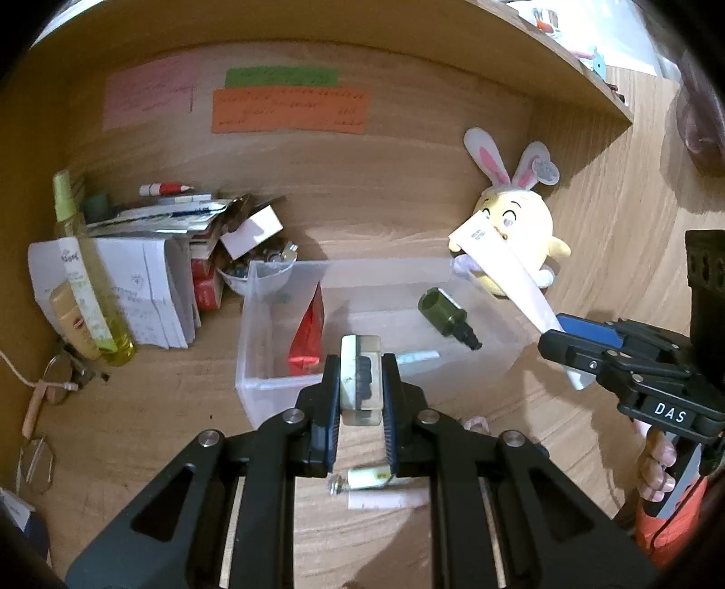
<question>I want to know how far pixel (253, 125) is from pixel (160, 175). In millimeters, please.</question>
<answer>147 millimeters</answer>
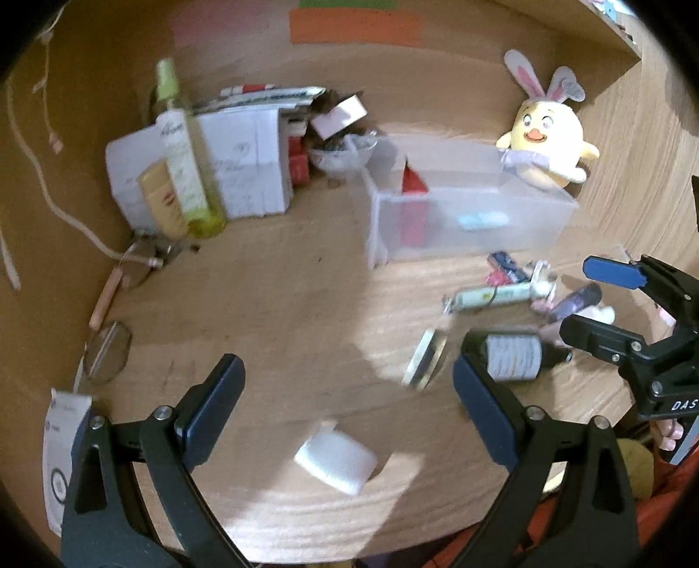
<question>I want to know how far pixel (356, 395) is from pixel (280, 258). In millimeters, please.</question>
<answer>155 millimeters</answer>
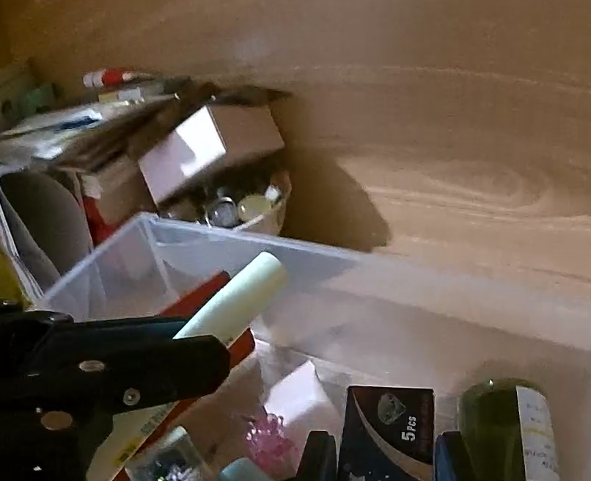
<question>I want to know how far pixel (399, 346) is from pixel (136, 258). In millimeters, please.</question>
<answer>158 millimeters</answer>
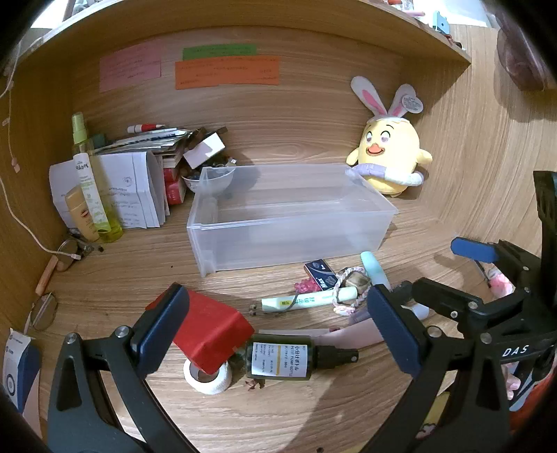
<question>I want to know how far pixel (143, 261) is from pixel (141, 124). In millimeters, please.</question>
<answer>283 millimeters</answer>
